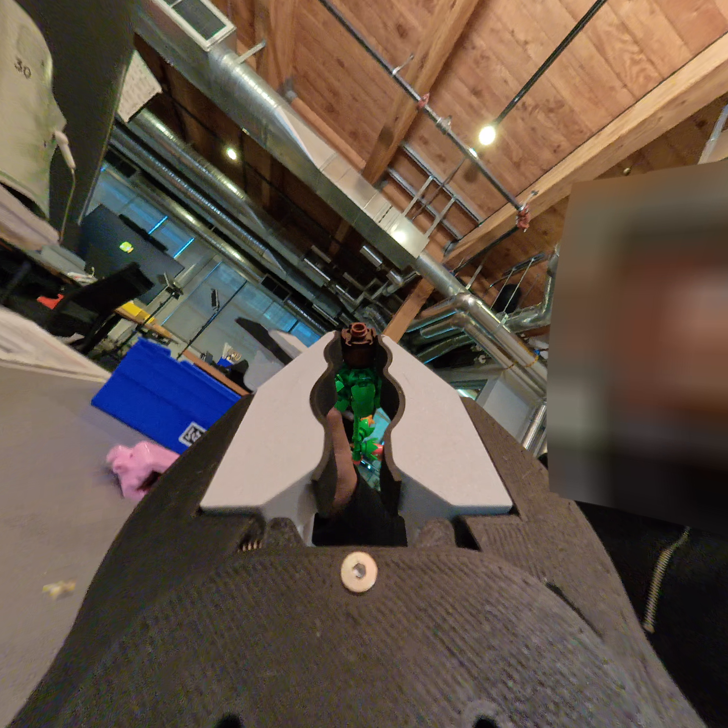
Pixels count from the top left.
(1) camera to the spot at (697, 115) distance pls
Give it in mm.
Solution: 1775 mm
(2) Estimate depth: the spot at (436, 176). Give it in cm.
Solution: 294.7 cm
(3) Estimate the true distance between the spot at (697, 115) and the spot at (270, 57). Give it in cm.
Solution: 310.5 cm
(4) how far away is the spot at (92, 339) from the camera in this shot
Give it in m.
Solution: 3.450 m
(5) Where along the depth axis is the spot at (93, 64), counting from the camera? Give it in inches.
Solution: 11.7 in
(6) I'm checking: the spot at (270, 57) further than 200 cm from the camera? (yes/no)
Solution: yes
